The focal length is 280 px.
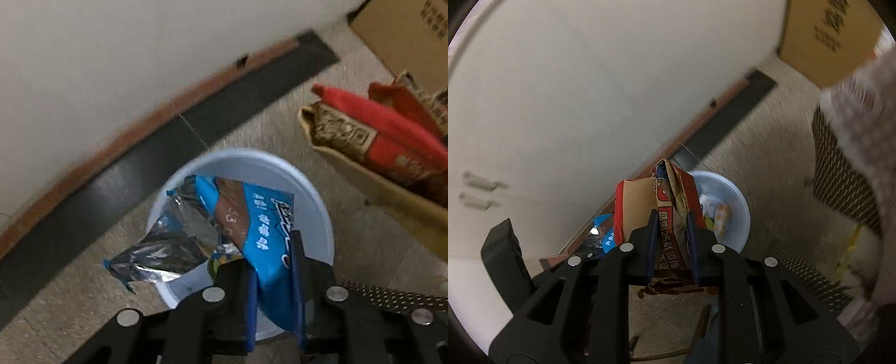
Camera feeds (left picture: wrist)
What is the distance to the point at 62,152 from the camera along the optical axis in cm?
43.7

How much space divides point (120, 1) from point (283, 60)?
2.046 feet

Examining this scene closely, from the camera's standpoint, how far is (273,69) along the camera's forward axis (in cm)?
75.5

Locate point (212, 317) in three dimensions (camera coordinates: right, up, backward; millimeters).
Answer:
(-4, -39, -74)

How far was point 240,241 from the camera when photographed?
9.6cm

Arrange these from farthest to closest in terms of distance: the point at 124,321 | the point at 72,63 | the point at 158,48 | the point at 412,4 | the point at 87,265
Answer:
1. the point at 412,4
2. the point at 87,265
3. the point at 158,48
4. the point at 72,63
5. the point at 124,321

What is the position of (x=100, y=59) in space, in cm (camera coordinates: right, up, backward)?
(-17.1, 15.9, -32.3)

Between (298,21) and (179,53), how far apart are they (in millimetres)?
416

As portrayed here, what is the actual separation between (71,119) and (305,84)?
0.649m

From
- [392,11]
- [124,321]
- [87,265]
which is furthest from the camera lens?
[392,11]

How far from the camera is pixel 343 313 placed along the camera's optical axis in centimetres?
6.6

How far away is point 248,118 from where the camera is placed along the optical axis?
694 millimetres

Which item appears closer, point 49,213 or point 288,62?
point 49,213

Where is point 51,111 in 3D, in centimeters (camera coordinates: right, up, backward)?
(-24.6, 9.3, -32.8)

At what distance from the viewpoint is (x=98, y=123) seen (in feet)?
1.508

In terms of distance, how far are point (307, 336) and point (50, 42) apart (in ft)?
1.083

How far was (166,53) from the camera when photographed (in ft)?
1.391

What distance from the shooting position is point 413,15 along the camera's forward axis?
0.681 meters

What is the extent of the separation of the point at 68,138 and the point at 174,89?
0.829 feet

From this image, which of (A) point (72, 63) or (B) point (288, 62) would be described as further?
(B) point (288, 62)

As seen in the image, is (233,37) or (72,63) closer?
(72,63)

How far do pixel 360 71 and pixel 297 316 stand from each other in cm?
100.9

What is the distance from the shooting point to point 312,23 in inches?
29.11
